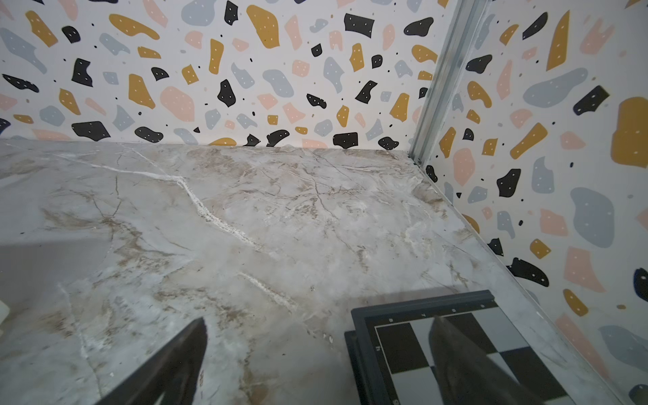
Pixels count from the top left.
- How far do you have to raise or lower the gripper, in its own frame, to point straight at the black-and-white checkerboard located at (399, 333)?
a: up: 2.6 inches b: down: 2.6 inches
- b
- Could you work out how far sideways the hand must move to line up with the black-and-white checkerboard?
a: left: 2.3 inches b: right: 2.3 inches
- b
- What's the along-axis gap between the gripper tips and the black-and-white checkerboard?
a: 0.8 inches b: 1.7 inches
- b
